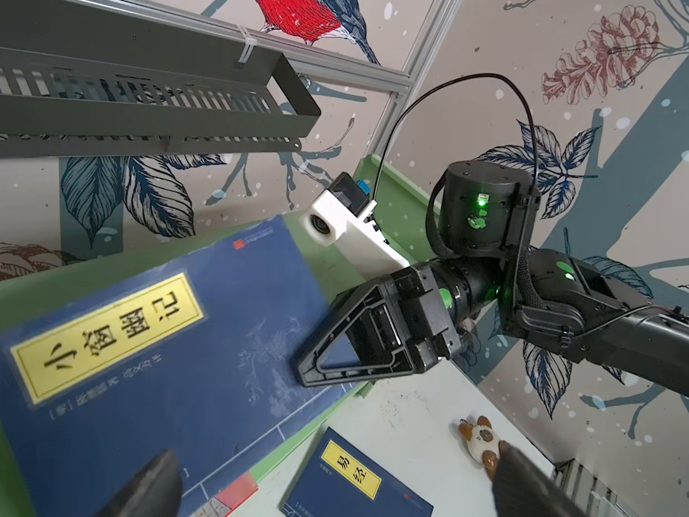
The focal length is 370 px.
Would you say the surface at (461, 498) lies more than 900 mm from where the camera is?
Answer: no
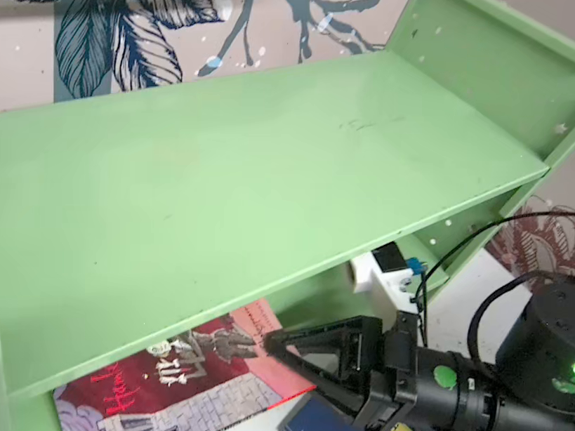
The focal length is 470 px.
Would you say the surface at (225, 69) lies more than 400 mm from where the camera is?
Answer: yes
